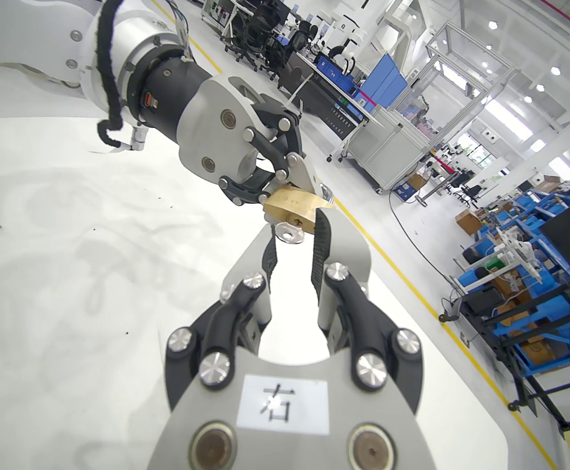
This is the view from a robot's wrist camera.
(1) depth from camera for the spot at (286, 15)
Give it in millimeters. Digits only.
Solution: 3826
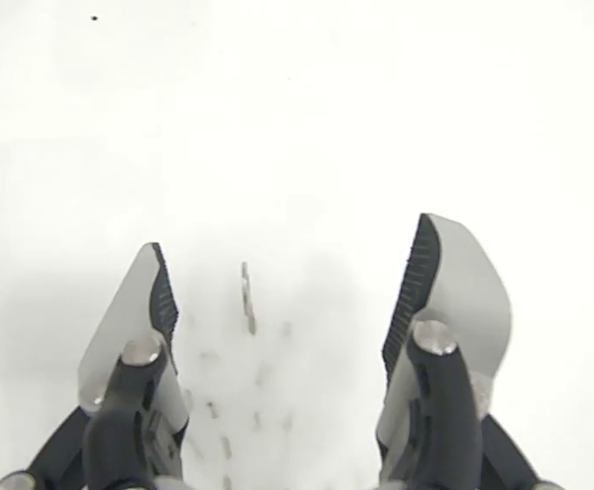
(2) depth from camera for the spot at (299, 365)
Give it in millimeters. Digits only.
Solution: 167
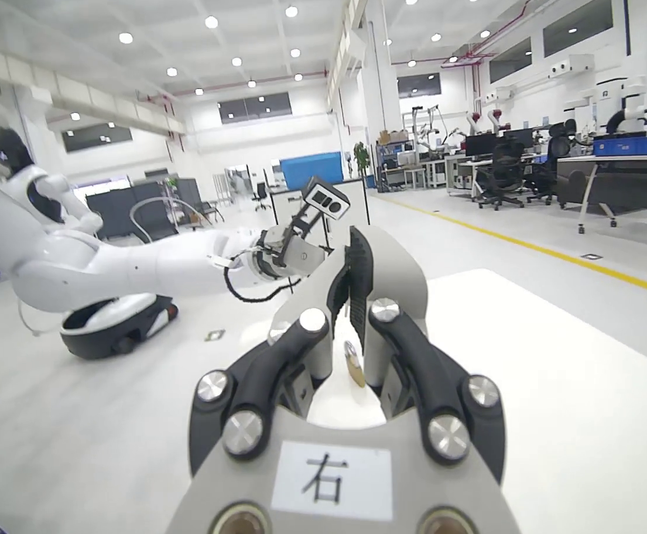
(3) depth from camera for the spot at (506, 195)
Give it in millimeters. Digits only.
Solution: 4370
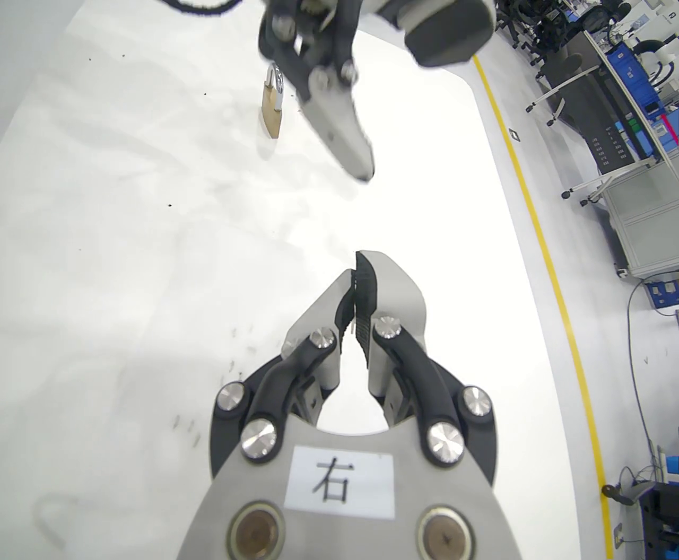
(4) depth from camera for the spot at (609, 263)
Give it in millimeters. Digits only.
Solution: 2188
